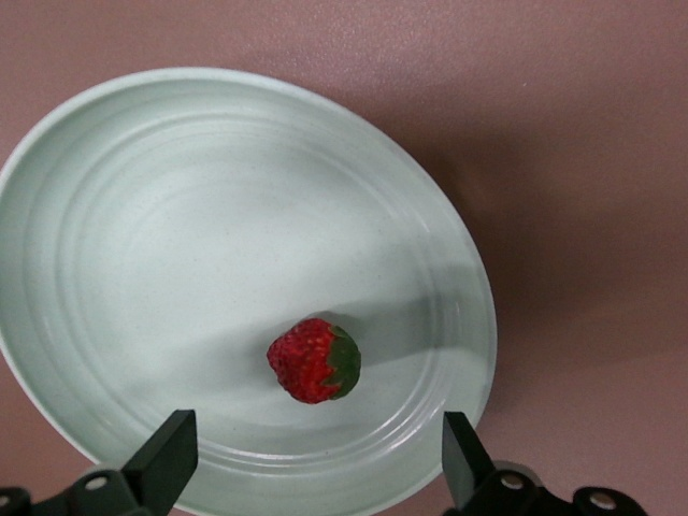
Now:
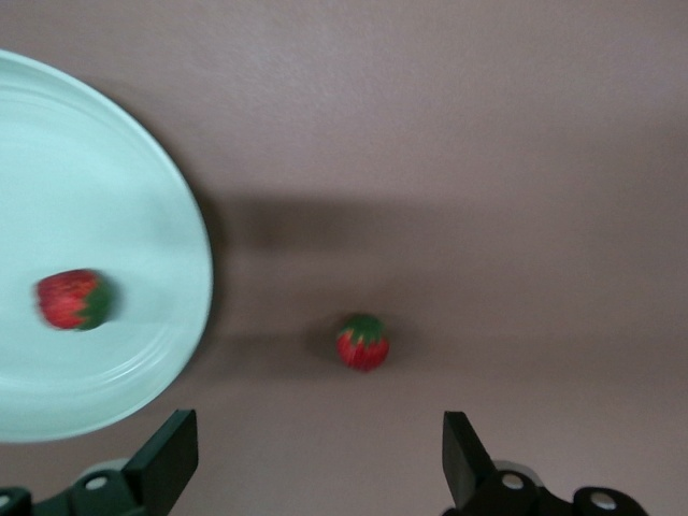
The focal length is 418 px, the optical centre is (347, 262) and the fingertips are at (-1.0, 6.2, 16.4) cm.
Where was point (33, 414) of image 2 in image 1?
[322, 492]
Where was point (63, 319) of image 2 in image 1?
[315, 391]
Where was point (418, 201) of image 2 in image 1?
out of view
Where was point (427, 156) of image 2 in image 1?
out of view
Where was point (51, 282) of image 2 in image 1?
[283, 349]
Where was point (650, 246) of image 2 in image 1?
out of view
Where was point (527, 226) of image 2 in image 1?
out of view
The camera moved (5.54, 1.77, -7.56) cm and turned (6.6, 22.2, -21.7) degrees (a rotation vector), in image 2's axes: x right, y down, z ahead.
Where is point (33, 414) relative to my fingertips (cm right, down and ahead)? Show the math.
Same point in image 1: (322, 492)
Lens distortion: small
With the camera's turn undone = (322, 492) rotated by (-6.6, -22.2, 21.7) degrees = (20, 535)
Disparity in y = 535 − 414 = 121 px
Pixels from centre = 535 − 262 = 273 px
Depth = (focal length × move down − pixels from centre × move ahead) ÷ disparity = (418 × 1.77 − 273 × (-7.56)) ÷ 121 = (739.86 − (-2063.88)) ÷ 121 = 2803.74 ÷ 121 = 23.2 cm
Right of the camera ≈ -17.6 cm
Down from the camera ≈ 8.5 cm
Offset = (right, down, depth) − fingertips = (-17.6, 8.5, 23.2) − (-1.0, 6.2, 16.4) = (-16.6, 2.3, 6.8) cm
Between the fingers? no
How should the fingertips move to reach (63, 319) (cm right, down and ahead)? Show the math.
Same point in image 1: (315, 391)
Lens distortion: small
With the camera's turn undone = (315, 391) rotated by (-6.6, -22.2, 21.7) degrees = (68, 409)
Disparity in y = 409 − 319 = 90 px
Pixels from centre = 409 − 262 = 147 px
Depth = (focal length × move down − pixels from centre × move ahead) ÷ disparity = (418 × 1.77 − 147 × (-7.56)) ÷ 90 = (739.86 − (-1111.32)) ÷ 90 = 1851.18 ÷ 90 = 20.6 cm
Right of the camera = (x − centre x) × depth ÷ focal length = (63 − 347) × 20.6 ÷ 418 = -14.0 cm
Down from the camera = (y − centre y) × depth ÷ focal length = (319 − 262) × 20.6 ÷ 418 = 2.8 cm
Offset = (right, down, depth) − fingertips = (-14.0, 2.8, 20.6) − (-1.0, 6.2, 16.4) = (-13.0, -3.4, 4.2) cm
Between the fingers? no
